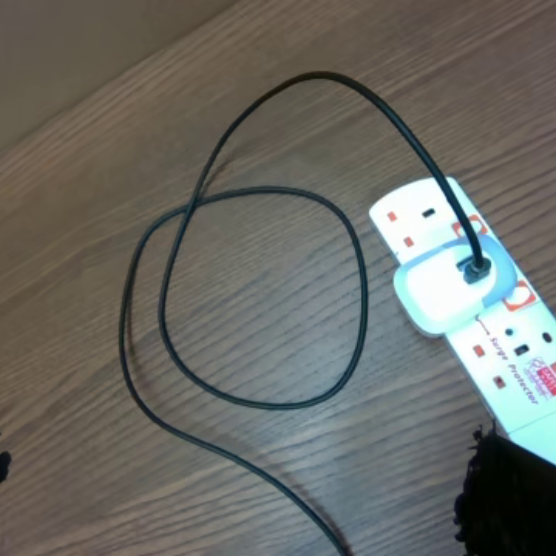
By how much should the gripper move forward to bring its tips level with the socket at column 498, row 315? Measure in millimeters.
Approx. 213 mm.

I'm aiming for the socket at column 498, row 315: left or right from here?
For the socket at column 498, row 315, it's right.

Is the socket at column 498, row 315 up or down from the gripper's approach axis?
The gripper should go down.

